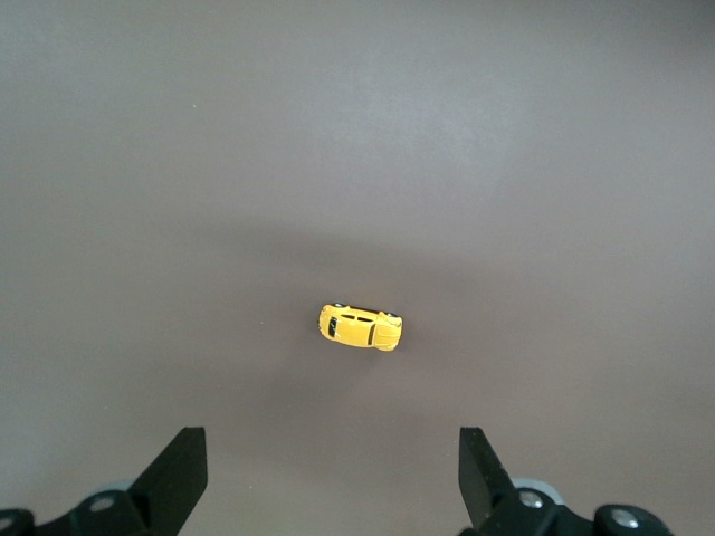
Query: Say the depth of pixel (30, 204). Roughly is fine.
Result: about 22 inches
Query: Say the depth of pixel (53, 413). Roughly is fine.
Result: about 25 inches
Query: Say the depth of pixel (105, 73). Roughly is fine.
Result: about 21 inches
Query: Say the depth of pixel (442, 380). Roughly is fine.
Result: about 23 inches
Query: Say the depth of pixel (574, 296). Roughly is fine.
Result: about 21 inches
